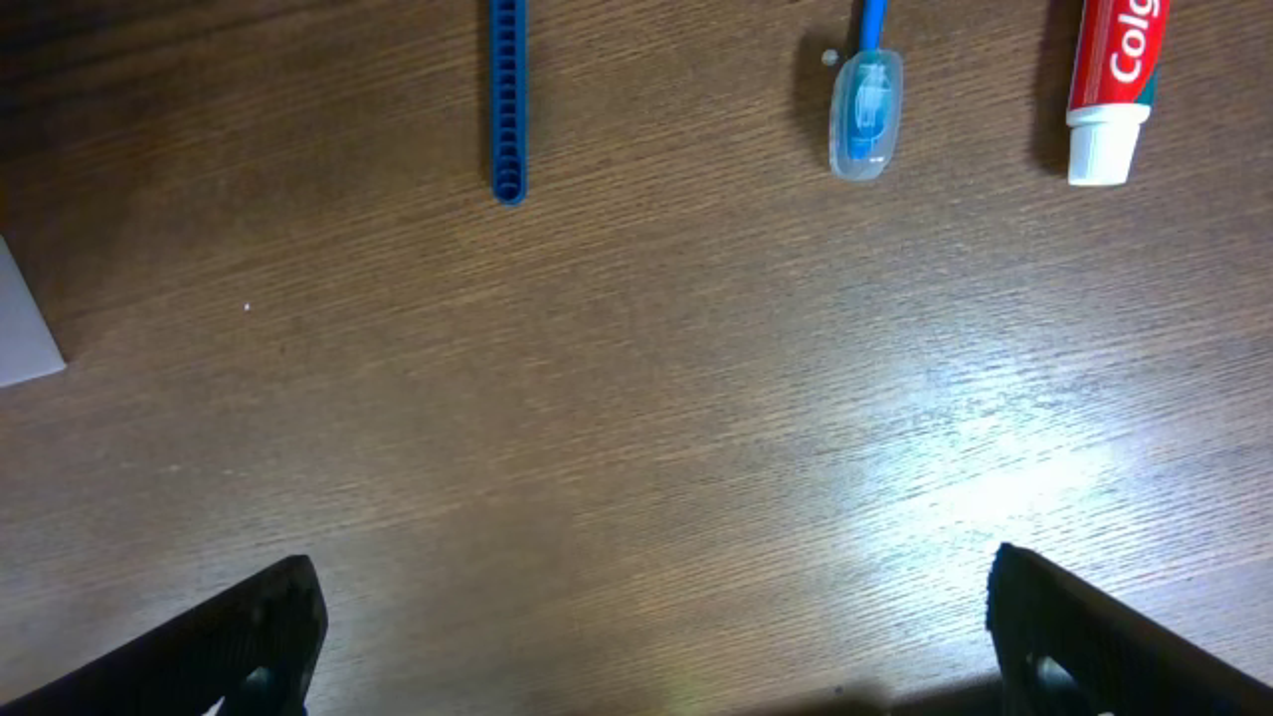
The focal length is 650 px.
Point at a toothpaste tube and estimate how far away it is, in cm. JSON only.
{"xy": [1114, 80], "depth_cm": 20.0}
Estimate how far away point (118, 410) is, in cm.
24.1
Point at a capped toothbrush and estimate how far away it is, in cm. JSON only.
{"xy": [864, 100], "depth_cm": 19.8}
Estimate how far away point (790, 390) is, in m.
0.24
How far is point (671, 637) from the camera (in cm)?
26.2
